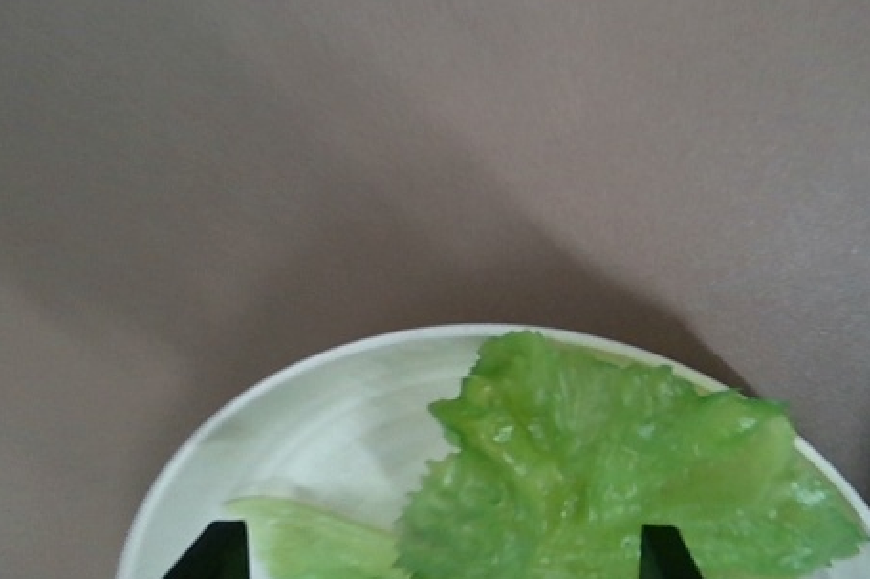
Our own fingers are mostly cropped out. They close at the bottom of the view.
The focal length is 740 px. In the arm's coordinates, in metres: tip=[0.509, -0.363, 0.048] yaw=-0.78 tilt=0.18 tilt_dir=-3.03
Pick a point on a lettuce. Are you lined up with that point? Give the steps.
Lettuce: pixel (507, 560)
Going straight down, the gripper lands at: (452, 541)
Offset right in the picture ≈ 0.011 m
Offset up in the picture ≈ -0.014 m
Picture right, in the arm's axes = (cos(yaw), sin(yaw)) = (cos(-0.78), sin(-0.78)) = (0.711, -0.703)
Picture up, in the arm's axes = (-sin(yaw), cos(yaw)) = (0.703, 0.711)
Move = offset right × picture right + offset up × picture up = 0.011 × (0.711, -0.703) + (-0.014) × (0.703, 0.711) = (-0.002, -0.018) m
Goal = tip + move = (0.509, -0.363) + (-0.002, -0.018) = (0.507, -0.381) m
Distance to move = √((-0.002)² + (-0.018)²) = 0.018 m
Lined up (within 0.02 m)? 0.018 < 0.02, so yes
